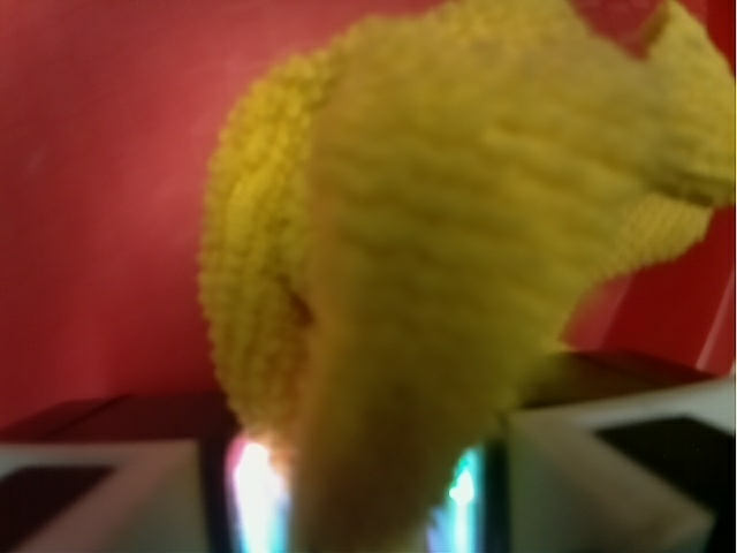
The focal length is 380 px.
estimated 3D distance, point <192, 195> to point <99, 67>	27mm
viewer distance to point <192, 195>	68mm
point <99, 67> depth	62mm
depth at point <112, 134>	64mm
